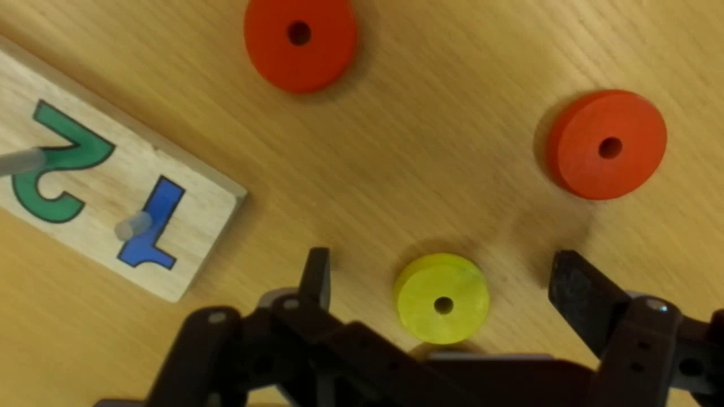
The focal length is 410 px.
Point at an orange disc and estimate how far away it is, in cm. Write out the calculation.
Position in the image: (607, 137)
Endpoints: (606, 90), (606, 199)
Apparent size = 199 - 90 = 109 px
Real size ~ 3.7 cm
Depth = focal length * real size / apparent size = 410 * 3.7 / 109 = 13.9 cm
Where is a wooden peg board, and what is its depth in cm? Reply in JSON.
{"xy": [116, 173], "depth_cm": 14.7}
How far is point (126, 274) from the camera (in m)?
0.159
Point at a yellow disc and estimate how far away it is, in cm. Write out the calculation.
Position in the image: (441, 287)
Endpoints: (397, 310), (486, 287)
Apparent size = sqrt((486 - 397)**2 + (310 - 287)**2) = 92 px
Real size ~ 3.5 cm
Depth = focal length * real size / apparent size = 410 * 3.5 / 92 = 15.6 cm
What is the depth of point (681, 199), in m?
0.152
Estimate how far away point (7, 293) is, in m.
0.178
